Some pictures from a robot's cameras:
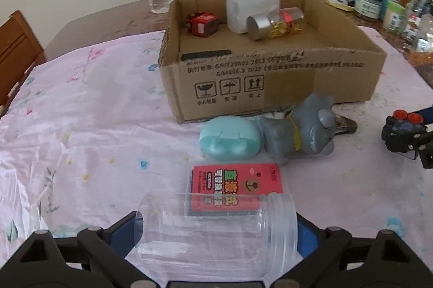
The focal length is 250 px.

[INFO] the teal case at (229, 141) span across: 5.8 cm
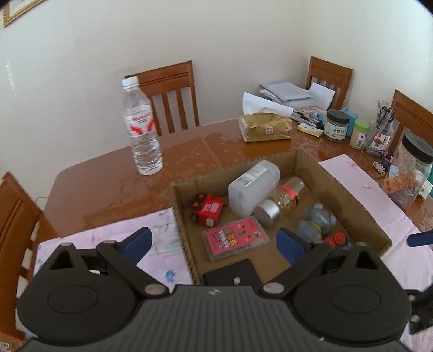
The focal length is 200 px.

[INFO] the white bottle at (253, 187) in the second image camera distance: 29.2 cm
